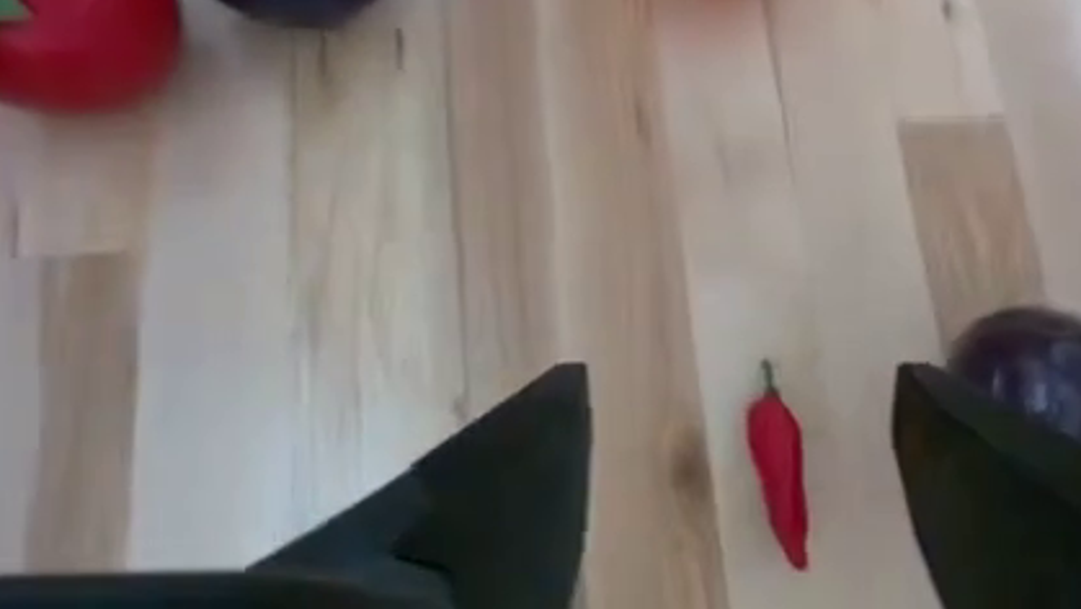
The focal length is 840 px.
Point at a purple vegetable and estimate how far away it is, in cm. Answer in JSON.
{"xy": [1033, 354], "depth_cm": 24.5}
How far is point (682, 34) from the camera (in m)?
0.32
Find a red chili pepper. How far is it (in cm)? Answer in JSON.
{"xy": [775, 429], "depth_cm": 26.8}
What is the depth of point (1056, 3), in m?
0.34
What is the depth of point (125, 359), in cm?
25.5
